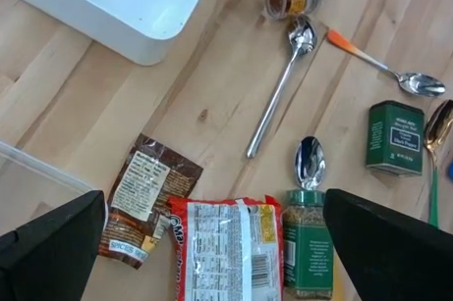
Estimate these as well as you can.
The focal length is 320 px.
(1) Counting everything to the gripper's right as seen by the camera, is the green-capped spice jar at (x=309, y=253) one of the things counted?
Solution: yes
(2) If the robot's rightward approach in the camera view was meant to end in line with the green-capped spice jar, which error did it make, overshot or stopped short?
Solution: stopped short
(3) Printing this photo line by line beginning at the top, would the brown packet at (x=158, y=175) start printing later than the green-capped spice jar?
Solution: no
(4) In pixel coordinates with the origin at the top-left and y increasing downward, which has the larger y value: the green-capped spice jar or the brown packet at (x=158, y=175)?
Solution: the green-capped spice jar
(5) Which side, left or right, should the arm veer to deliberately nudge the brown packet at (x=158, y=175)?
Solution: left
